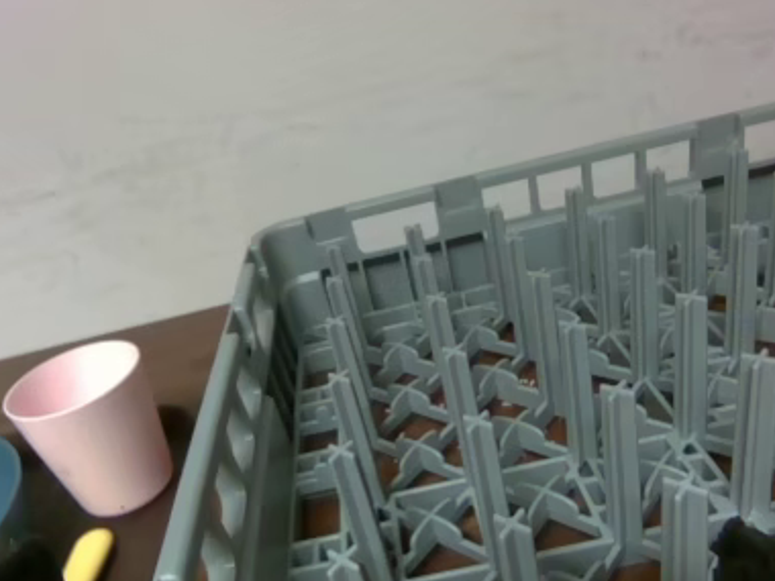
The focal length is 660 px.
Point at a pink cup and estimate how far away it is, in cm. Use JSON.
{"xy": [107, 408], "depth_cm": 34.7}
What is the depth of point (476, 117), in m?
0.564
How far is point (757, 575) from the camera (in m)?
0.085
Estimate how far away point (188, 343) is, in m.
0.575
